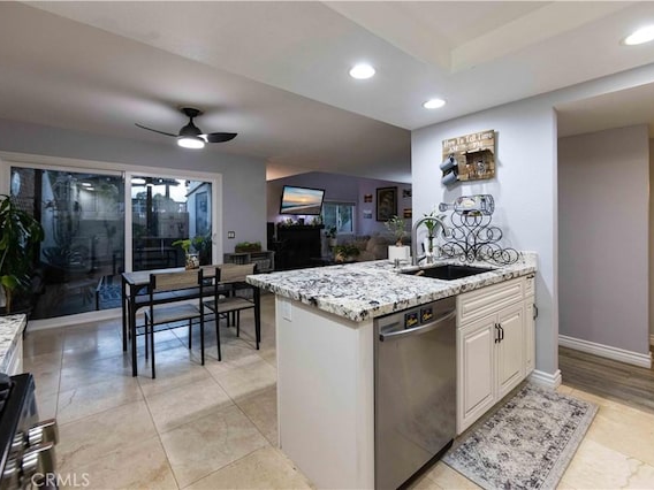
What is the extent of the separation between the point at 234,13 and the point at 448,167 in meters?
2.14

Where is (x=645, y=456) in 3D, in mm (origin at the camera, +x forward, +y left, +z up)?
(1739, -1680, -1117)

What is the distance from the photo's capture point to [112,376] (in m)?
2.58

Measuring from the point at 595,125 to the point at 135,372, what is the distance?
14.6ft

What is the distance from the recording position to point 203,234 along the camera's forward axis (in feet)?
16.8

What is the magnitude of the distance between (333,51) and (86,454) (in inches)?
102

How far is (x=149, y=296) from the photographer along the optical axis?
2837mm

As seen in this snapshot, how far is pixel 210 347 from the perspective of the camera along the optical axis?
323 centimetres

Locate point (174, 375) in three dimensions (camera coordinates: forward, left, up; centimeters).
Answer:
(263, 127, -109)

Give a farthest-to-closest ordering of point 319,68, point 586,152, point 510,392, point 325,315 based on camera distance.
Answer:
point 586,152 → point 510,392 → point 319,68 → point 325,315

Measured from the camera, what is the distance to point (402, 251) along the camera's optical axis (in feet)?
8.12

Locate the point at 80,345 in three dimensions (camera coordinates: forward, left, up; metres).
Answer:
(3.24, 2.55, -1.04)

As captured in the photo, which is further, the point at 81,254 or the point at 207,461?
the point at 81,254

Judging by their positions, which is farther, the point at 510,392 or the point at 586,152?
the point at 586,152

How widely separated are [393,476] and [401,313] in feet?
2.34

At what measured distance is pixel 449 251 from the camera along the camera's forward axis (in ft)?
9.93

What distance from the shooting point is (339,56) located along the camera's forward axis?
1860 mm

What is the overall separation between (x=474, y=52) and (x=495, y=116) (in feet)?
2.71

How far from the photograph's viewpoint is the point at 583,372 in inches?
107

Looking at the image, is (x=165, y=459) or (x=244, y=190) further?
(x=244, y=190)

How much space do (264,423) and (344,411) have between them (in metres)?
0.93

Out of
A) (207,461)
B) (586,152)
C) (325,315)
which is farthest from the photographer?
(586,152)

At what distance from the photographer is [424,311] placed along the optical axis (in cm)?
149
